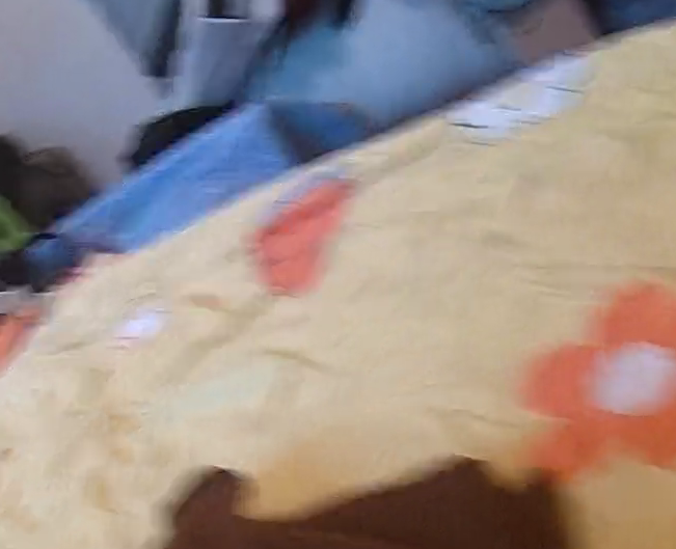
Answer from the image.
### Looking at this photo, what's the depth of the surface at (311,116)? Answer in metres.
1.011

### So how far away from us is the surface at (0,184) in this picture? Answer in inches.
108.3

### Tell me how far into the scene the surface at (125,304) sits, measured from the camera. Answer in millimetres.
700

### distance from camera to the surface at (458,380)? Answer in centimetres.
34.0

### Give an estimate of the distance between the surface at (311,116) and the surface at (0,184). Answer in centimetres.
213.8

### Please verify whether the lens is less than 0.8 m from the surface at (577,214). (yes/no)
yes

